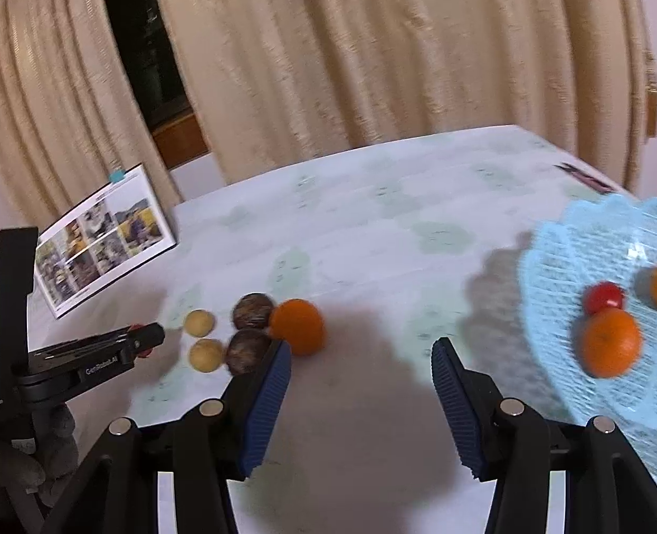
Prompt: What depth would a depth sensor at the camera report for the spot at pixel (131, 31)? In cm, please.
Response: 116.0 centimeters

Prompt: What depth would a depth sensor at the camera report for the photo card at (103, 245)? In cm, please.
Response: 43.4 centimeters

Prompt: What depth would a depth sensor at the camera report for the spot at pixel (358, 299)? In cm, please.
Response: 25.6 centimeters

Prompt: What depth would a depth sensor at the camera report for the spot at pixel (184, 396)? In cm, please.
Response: 22.7 centimeters

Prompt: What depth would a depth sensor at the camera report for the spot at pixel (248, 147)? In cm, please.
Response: 72.0 centimeters

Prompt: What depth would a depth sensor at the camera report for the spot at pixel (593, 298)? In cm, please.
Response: 15.1 centimeters

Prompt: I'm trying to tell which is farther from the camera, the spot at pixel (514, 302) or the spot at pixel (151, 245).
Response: the spot at pixel (151, 245)

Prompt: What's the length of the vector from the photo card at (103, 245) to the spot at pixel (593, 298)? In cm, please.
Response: 60.3 centimeters

